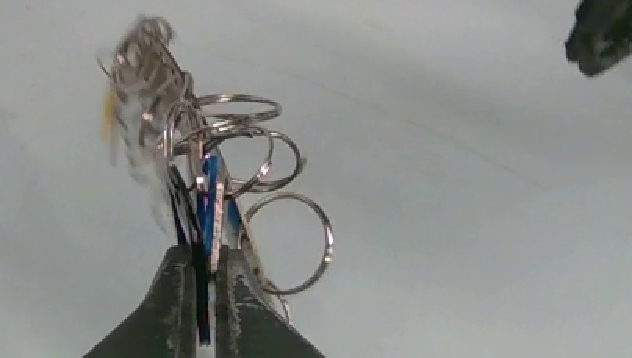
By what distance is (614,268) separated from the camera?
414 millimetres

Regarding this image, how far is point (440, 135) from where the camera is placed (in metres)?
0.440

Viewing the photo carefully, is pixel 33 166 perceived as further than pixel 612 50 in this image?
Yes

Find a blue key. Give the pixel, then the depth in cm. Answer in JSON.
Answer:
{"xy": [208, 200], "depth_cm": 14.2}

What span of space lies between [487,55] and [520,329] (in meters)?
0.177

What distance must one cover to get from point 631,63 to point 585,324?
0.175m

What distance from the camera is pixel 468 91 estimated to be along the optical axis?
45.2 cm

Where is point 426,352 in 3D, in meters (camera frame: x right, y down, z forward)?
(0.060, 0.098, 0.391)

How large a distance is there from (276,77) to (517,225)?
0.177 m

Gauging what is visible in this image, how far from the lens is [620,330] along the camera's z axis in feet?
1.315

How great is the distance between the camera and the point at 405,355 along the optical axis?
1.279 feet

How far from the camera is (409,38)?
1.528 feet

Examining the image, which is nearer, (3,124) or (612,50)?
(612,50)

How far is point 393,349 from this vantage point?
1.282 feet

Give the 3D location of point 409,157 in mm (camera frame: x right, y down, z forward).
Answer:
(56, -14, 434)

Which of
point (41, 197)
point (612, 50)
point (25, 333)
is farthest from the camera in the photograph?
point (41, 197)

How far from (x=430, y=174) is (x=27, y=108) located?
271 mm

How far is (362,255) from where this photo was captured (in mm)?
410
